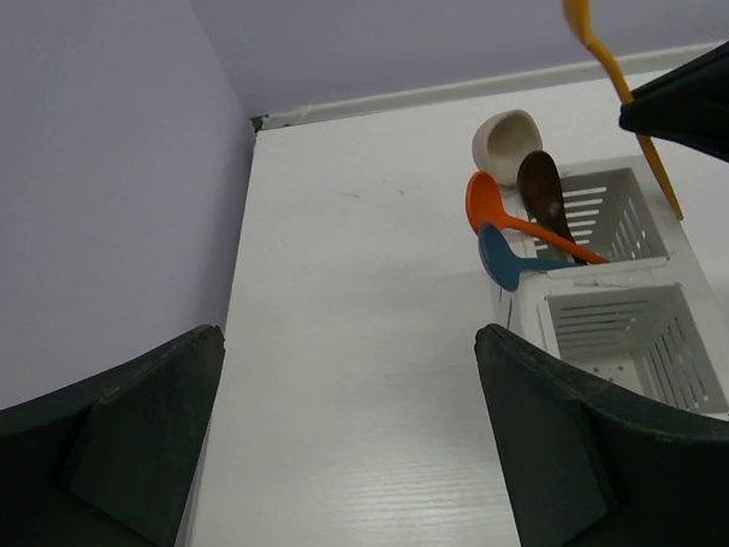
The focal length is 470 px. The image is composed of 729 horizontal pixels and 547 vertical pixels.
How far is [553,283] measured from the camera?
279mm

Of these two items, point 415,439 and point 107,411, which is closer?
point 107,411

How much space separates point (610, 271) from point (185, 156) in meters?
0.398

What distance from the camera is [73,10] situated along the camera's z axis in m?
0.338

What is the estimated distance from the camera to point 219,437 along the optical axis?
398 mm

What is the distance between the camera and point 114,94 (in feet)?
1.225

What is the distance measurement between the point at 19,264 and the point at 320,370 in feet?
0.771

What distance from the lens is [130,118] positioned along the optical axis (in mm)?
389

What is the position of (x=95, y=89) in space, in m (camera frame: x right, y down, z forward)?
(-0.202, -0.138, 0.352)

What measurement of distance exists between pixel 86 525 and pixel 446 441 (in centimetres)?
32.0

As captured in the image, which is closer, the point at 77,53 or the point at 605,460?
the point at 605,460

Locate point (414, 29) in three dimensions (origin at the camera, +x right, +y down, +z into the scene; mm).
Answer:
(58, -283, 546)

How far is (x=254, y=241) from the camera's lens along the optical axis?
0.506 meters

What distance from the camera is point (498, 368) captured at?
124 millimetres

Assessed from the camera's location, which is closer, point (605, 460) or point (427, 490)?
point (605, 460)

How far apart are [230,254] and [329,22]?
0.952ft

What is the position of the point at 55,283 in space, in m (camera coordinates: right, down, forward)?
(-0.197, 0.007, 0.297)

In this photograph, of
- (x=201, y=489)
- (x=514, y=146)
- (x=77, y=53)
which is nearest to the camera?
(x=514, y=146)

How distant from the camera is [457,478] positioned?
0.349 m

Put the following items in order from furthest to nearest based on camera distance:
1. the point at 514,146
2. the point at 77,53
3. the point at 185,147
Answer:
the point at 185,147
the point at 77,53
the point at 514,146

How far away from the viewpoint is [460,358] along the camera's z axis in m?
0.399

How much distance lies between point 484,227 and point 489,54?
0.404m

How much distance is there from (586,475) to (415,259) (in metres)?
0.387
